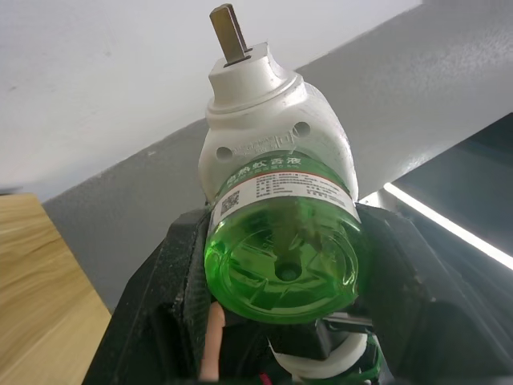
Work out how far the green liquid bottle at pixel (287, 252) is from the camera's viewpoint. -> Approx. 7.6 cm.
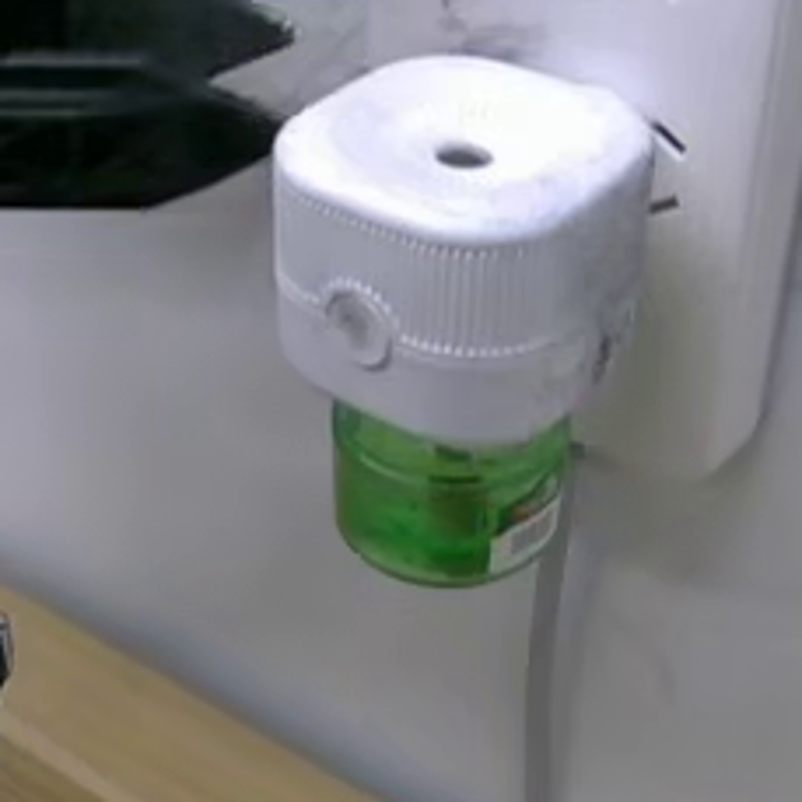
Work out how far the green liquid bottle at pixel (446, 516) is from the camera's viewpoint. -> Approx. 23.6 cm.
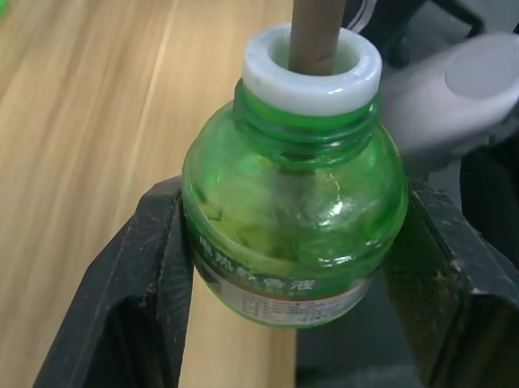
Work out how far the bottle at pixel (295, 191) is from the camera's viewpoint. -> Approx. 6.4 cm.
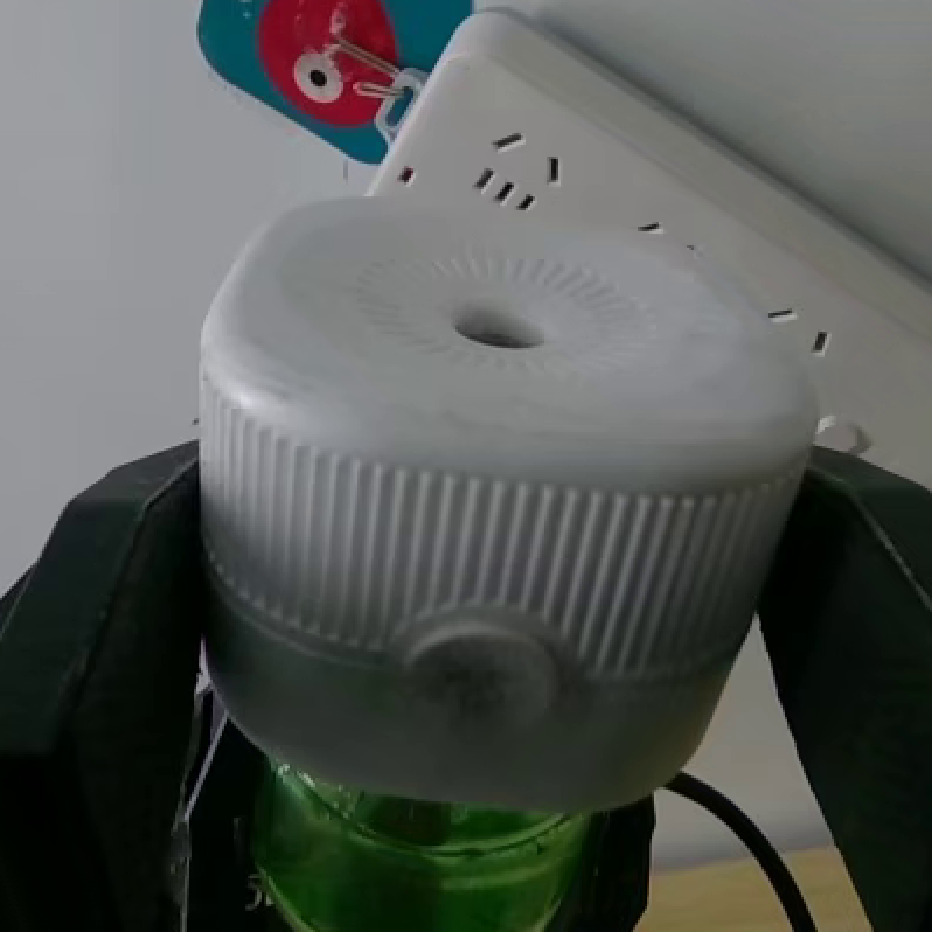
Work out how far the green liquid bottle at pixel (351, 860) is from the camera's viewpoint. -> Approx. 9.5 cm.
